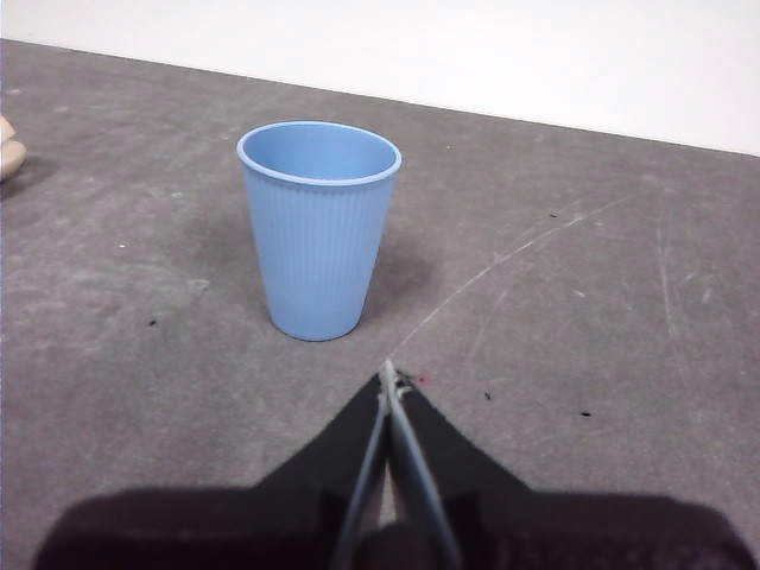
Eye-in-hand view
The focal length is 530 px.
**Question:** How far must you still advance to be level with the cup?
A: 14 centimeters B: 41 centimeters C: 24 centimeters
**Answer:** A

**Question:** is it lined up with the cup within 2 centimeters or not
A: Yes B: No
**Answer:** B

